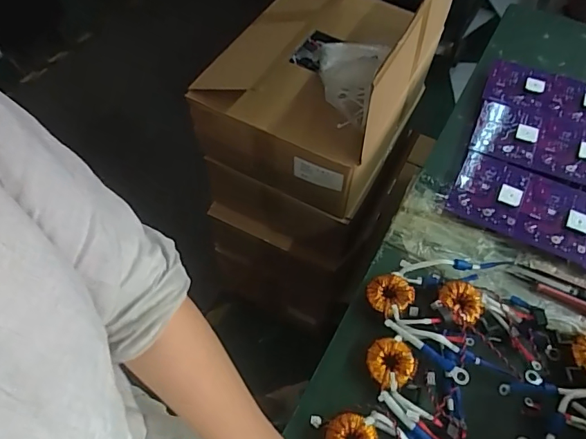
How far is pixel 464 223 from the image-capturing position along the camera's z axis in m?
0.676

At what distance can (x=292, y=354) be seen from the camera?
1345 millimetres

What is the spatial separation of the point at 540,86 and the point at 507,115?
0.340 ft

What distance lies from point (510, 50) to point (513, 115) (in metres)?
0.209

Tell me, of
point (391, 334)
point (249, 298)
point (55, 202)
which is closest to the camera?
point (55, 202)

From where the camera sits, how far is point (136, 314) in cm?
38.6

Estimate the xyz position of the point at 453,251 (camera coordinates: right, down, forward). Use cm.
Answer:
(23.6, 4.6, 65.9)

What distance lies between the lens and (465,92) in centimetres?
85.2

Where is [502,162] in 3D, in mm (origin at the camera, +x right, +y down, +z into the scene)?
(340, -93, 720)

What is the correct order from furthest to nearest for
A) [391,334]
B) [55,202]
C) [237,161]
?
[237,161], [391,334], [55,202]

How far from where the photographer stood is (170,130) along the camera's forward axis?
2312 millimetres

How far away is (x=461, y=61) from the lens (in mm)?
1913

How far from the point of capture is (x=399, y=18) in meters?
0.855

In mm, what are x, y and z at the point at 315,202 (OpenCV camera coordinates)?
(45, -32, 843)

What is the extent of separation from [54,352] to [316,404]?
0.361m

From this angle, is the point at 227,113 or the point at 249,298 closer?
the point at 227,113

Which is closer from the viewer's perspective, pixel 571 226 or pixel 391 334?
pixel 391 334

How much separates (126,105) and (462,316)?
2.052m

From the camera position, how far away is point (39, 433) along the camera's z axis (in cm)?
24.5

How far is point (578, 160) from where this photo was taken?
710 mm

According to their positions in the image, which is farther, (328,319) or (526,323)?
(328,319)

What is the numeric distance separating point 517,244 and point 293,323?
2.452 feet

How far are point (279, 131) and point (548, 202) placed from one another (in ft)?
1.391
